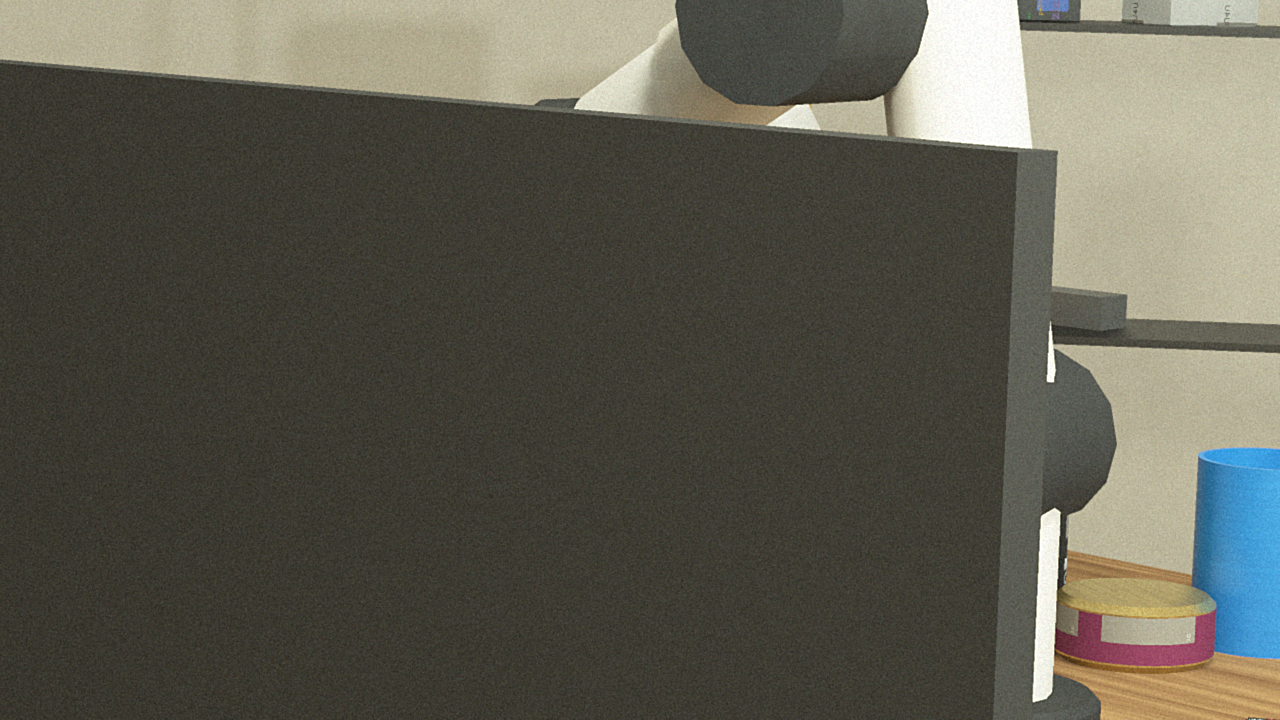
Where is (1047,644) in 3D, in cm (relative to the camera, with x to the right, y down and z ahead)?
(18.4, 12.8, 144.6)

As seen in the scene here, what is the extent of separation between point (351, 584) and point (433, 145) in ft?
0.597

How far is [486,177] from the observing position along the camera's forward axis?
1189 mm

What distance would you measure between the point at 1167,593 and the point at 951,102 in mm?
394

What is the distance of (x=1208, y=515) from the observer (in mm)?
1717

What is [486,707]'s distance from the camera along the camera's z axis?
47.67 inches

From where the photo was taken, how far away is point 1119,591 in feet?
5.563

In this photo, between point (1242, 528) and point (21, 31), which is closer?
point (1242, 528)

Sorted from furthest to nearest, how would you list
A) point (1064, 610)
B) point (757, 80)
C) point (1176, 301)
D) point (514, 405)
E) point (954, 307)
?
point (1176, 301) → point (1064, 610) → point (757, 80) → point (514, 405) → point (954, 307)

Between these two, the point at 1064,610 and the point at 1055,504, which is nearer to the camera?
the point at 1055,504

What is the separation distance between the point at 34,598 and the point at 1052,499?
1.495 feet

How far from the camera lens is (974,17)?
4.634 ft

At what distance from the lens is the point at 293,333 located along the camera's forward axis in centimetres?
128.0

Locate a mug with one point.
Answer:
(1240,547)

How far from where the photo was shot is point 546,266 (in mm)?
1169

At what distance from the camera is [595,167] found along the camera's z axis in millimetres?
1146

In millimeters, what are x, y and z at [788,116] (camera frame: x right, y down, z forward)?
(85, -139, 1828)

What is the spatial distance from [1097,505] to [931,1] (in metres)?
3.435
